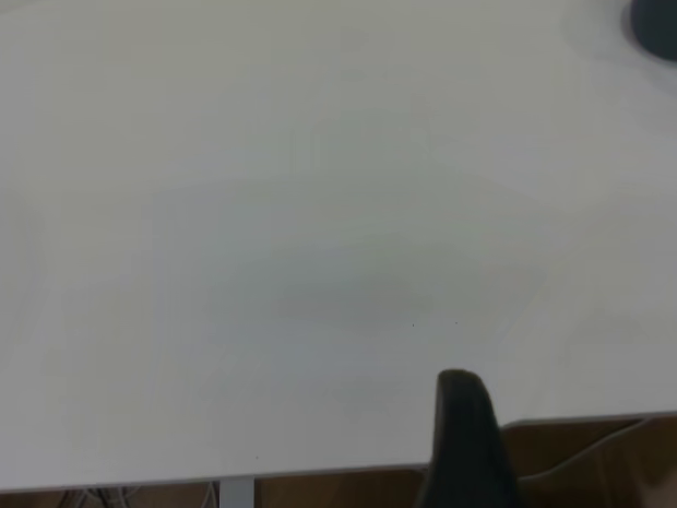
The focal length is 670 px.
**Which is further into the scene, the point at (349, 21) or the point at (572, 258)?**
the point at (349, 21)

**Depth check: which is nearer the camera, the point at (72, 215) or the point at (85, 458)?**
the point at (85, 458)

**Estimate the distance from the camera to the point at (64, 296). Give it in m.**
0.506 metres

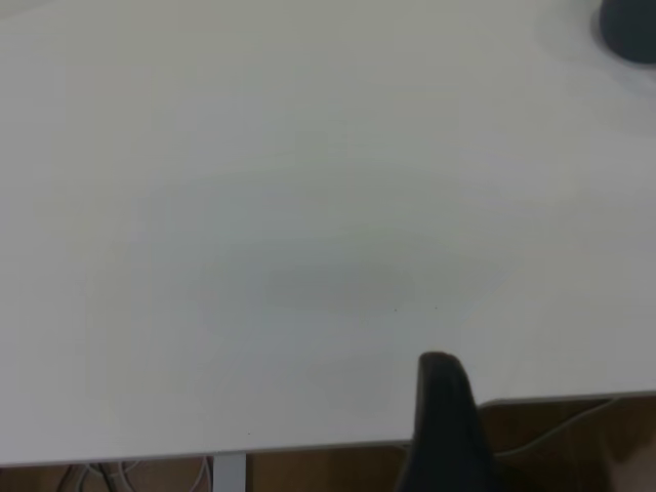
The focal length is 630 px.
**Estimate the distance from the camera to the point at (373, 114). Give it in m.**
0.565 metres

